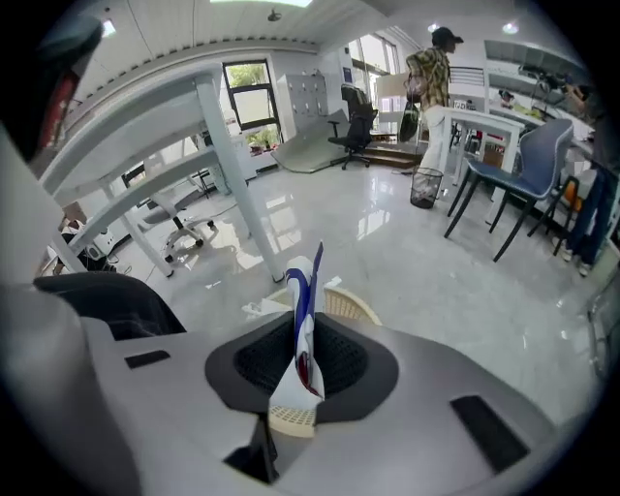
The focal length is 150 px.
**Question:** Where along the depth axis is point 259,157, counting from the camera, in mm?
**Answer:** 2754

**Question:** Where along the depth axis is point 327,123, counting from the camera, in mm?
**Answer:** 2555

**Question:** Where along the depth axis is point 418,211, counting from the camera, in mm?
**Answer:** 913

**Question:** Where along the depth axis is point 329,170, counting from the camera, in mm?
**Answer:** 2076

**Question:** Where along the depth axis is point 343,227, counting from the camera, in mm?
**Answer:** 919

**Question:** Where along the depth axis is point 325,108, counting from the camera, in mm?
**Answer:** 2500

